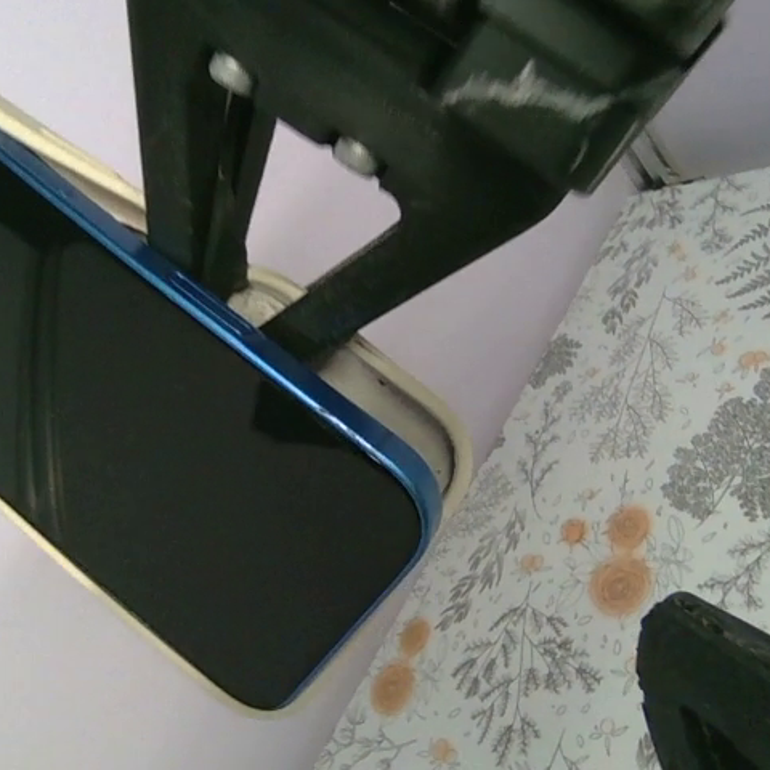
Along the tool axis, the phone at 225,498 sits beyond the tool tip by 3 cm.
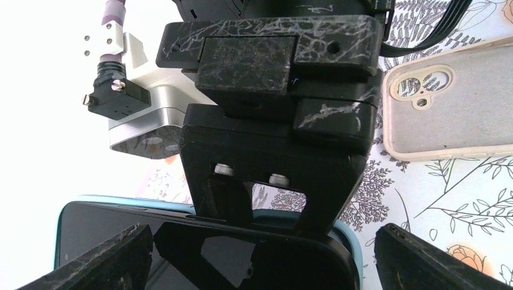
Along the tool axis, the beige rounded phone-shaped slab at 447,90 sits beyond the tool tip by 11 cm.
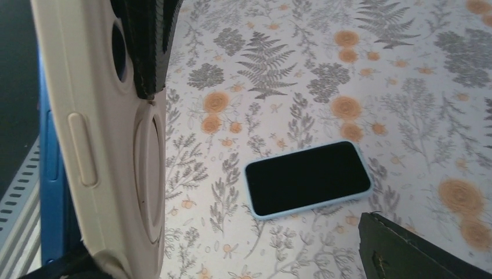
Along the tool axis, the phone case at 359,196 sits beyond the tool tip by 17 cm.
